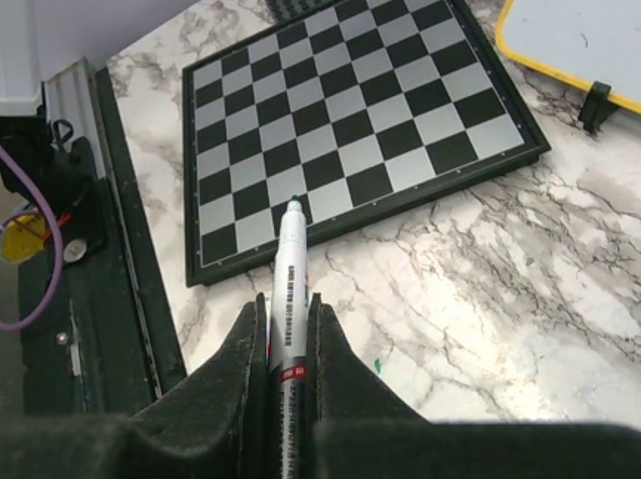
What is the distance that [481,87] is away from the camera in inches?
19.56

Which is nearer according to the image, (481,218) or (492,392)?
(492,392)

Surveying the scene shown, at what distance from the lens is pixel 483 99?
489 mm

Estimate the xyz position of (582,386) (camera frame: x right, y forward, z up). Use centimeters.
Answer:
(16.3, 36.0, -9.2)

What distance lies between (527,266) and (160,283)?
1.080 feet

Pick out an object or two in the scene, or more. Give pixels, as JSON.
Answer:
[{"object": "white marker", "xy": [289, 271]}]

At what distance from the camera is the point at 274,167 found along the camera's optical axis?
0.540m

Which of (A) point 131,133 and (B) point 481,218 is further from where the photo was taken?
(A) point 131,133

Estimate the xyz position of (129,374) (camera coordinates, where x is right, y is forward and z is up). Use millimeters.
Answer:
(-165, 502, -117)

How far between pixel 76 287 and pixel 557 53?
1.615ft

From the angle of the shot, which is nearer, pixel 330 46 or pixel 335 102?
pixel 335 102

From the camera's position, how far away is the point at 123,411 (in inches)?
18.97

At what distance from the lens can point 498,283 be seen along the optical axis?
0.418 meters

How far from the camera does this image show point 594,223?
1.360 feet

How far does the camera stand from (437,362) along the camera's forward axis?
403 millimetres

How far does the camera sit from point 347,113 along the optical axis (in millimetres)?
542

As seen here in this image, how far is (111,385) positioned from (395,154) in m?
0.316

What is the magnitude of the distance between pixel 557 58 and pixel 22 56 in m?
0.456
